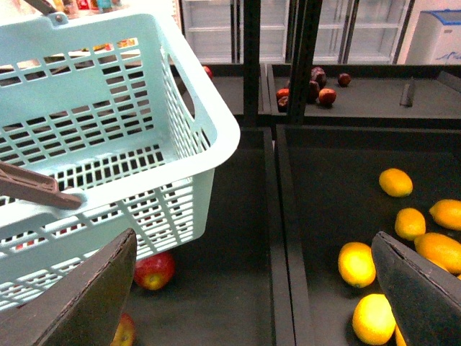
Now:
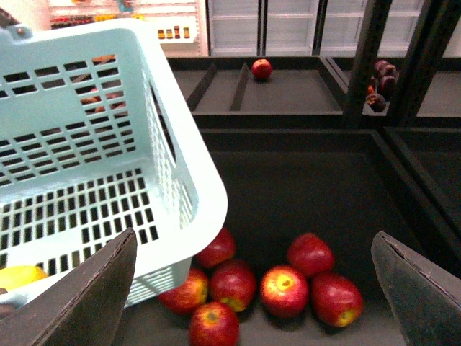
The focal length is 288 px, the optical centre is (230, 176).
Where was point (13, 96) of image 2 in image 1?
[50, 76]
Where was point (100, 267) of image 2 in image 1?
on the gripper
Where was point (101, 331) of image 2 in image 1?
on the gripper
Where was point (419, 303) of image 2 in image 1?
on the gripper
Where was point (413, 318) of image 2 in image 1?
on the gripper
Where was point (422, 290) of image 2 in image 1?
on the gripper
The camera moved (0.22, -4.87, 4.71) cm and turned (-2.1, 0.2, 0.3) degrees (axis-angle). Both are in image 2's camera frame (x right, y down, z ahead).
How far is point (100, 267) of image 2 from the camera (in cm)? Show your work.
Same point in image 1: it moves with the camera, so can't triangulate
Depth by eye ≈ 7.6 cm
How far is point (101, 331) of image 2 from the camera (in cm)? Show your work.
Same point in image 1: it moves with the camera, so can't triangulate
Depth by eye ≈ 7.8 cm
